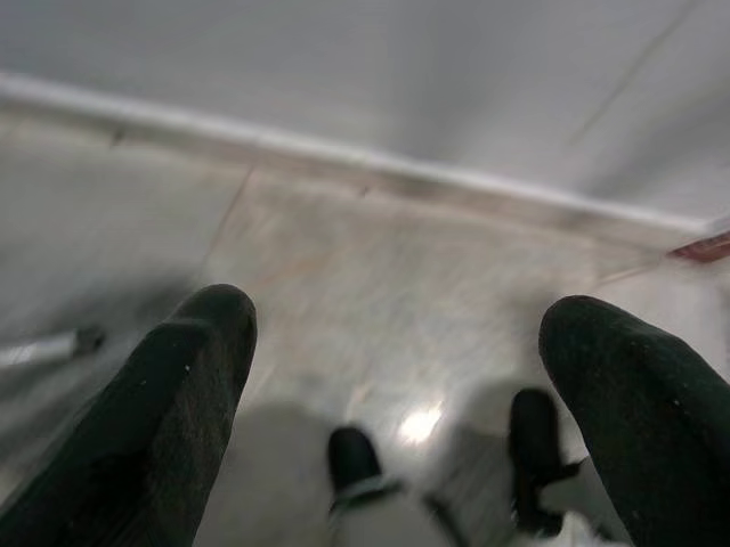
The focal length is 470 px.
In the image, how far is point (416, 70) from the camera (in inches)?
18.51

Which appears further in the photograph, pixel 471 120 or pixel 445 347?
pixel 445 347

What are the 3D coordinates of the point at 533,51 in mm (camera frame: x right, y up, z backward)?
(149, 201, -420)

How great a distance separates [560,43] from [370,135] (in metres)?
0.256

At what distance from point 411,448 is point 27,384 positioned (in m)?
0.536

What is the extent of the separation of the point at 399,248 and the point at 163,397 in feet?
2.174

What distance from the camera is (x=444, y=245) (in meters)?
0.723

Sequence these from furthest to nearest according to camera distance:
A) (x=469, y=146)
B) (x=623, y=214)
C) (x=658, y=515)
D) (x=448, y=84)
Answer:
(x=623, y=214) > (x=469, y=146) > (x=448, y=84) > (x=658, y=515)

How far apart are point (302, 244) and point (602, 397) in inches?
25.50

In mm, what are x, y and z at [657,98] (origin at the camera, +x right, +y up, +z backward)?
(282, 170, -451)

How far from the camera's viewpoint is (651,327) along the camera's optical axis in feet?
0.259

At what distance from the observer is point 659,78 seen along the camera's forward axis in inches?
16.76

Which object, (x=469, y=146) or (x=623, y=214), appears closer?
(x=469, y=146)

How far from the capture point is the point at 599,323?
3.36 inches

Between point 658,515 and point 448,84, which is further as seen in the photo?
point 448,84

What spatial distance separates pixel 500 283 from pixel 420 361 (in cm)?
17.5

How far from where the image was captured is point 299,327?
26.75 inches

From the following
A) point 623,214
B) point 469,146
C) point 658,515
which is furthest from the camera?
point 623,214

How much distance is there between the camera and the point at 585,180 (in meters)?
0.612

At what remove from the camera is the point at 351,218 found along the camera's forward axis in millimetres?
723

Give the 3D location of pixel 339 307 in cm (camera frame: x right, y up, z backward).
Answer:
(-4.4, -5.1, -69.0)

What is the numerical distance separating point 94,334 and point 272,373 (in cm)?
25.6

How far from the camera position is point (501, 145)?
0.570 meters
